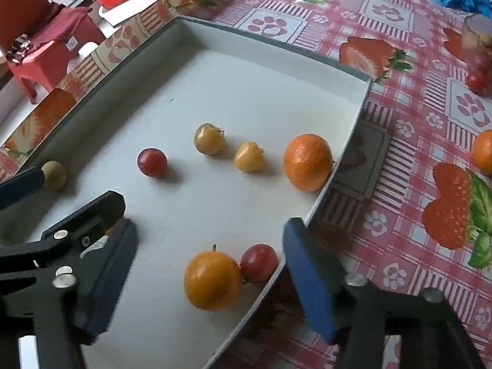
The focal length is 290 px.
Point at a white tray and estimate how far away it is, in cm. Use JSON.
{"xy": [308, 66], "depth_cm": 23.2}
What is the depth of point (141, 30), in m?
0.306
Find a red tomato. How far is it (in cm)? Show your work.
Location: (258, 263)
Endpoints: (245, 280), (271, 246)
Apparent size = sqrt((271 - 245)^2 + (280 - 246)^2) = 43 px
Physical size: about 2.5 cm
Depth = focal length * physical size / apparent size = 290 * 2.5 / 43 = 16.9 cm
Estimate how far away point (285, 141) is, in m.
0.217
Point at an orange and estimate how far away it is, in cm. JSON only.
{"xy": [212, 279], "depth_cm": 14.1}
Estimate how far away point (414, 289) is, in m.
0.140
